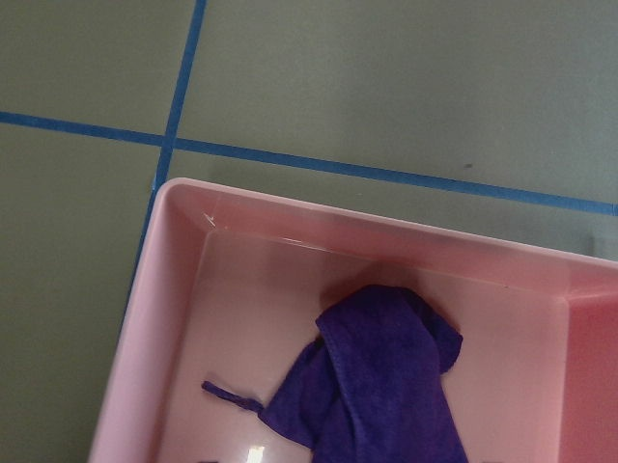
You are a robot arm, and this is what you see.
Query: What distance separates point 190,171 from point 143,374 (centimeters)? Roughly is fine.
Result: Somewhere around 17 centimetres.
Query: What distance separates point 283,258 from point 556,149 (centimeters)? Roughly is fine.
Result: Somewhere around 26 centimetres.
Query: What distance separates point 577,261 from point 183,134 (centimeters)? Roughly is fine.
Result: Somewhere around 32 centimetres.
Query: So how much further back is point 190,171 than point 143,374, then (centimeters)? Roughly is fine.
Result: That's about 9 centimetres.
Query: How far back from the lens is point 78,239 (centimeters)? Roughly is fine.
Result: 37 centimetres, roughly.
